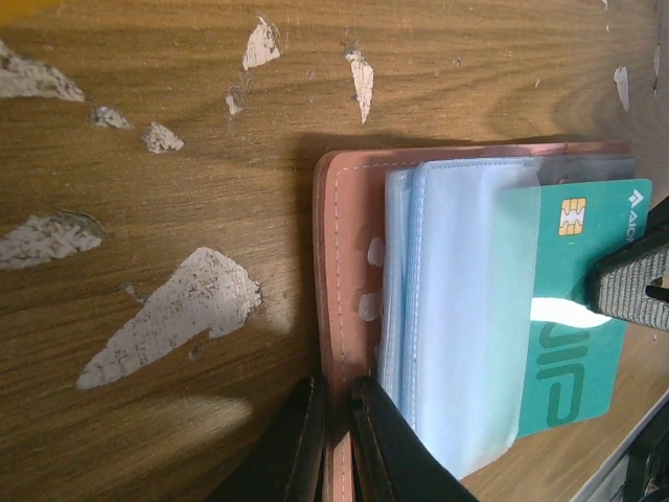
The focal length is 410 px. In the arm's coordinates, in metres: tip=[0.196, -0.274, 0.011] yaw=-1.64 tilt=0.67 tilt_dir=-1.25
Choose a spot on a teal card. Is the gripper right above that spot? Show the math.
Teal card: at (589, 219)
Where the gripper would land: (334, 401)
Gap right in the picture ≈ 0.085 m
Gap up in the picture ≈ 0.038 m
Picture right, in the arm's axes = (cos(yaw), sin(yaw)) = (cos(-1.64), sin(-1.64)) = (-0.069, -0.998)
Picture up, in the arm's axes = (-sin(yaw), cos(yaw)) = (0.998, -0.069)
Move = gap right × picture right + gap up × picture up = 0.085 × (-0.069, -0.998) + 0.038 × (0.998, -0.069) = (0.032, -0.087) m
Target = tip + move = (0.196, -0.274) + (0.032, -0.087) = (0.228, -0.361) m
Distance to move = √(0.032² + (-0.087)²) = 0.093 m
Lined up (within 0.02 m)? 0.093 ≥ 0.02, so no
